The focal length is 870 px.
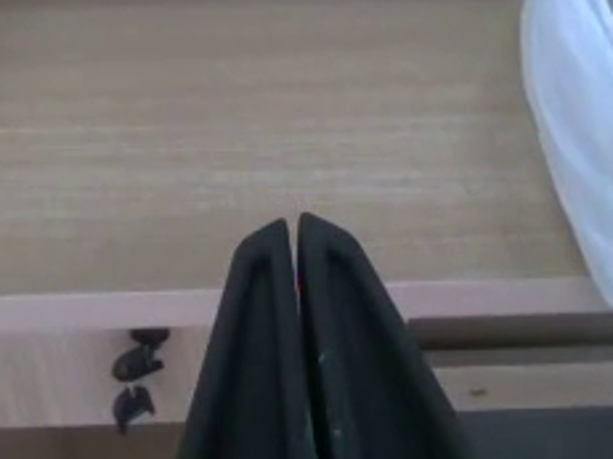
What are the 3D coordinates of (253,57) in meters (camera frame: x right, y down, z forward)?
(-0.036, -0.106, 0.546)

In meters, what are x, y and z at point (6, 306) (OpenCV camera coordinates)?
(-0.151, 0.039, 0.417)

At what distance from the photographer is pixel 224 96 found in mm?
521

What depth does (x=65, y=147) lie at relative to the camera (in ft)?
1.582

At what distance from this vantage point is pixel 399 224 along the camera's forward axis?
18.57 inches

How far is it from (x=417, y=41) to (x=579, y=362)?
224 mm

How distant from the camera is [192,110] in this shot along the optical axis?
20.12 inches

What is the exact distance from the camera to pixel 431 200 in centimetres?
48.5

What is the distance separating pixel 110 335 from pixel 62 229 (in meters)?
0.062

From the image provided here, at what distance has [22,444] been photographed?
2.227 ft

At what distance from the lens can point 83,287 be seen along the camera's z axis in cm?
42.3

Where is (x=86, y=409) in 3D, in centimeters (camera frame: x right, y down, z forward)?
(-13.1, 10.6, 49.2)

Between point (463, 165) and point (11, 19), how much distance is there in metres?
0.299

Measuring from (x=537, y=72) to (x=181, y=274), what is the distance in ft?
0.702

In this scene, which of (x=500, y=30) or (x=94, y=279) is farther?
(x=500, y=30)

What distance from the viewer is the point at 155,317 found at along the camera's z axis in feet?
1.426

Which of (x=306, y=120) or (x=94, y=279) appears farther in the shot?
(x=306, y=120)

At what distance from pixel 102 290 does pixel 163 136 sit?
11.2cm

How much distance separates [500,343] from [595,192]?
0.484 feet

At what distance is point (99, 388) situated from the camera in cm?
47.8
